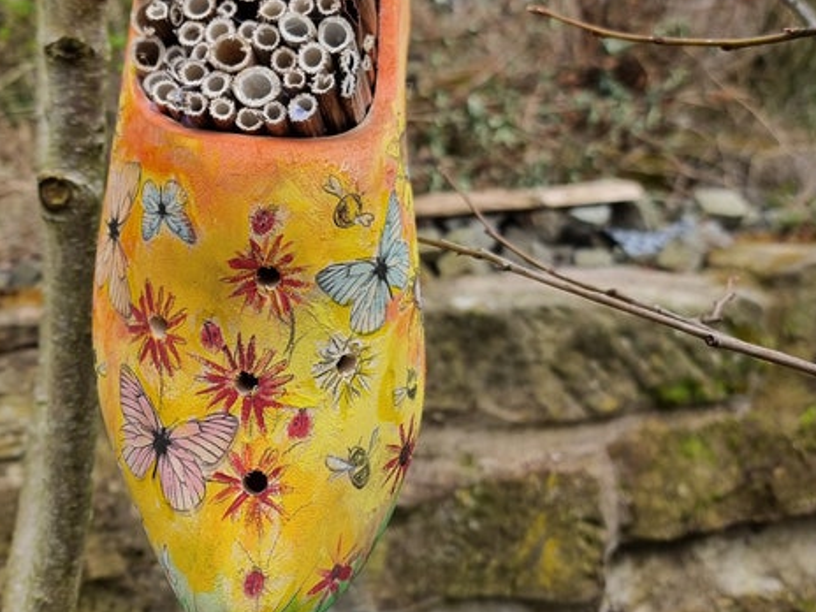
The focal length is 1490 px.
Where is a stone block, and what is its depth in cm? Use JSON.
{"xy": [574, 349], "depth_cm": 157.5}
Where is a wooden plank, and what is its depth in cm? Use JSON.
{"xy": [528, 197], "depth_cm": 177.0}
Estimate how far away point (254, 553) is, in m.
0.99
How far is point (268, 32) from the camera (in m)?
1.04
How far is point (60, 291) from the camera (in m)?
1.17
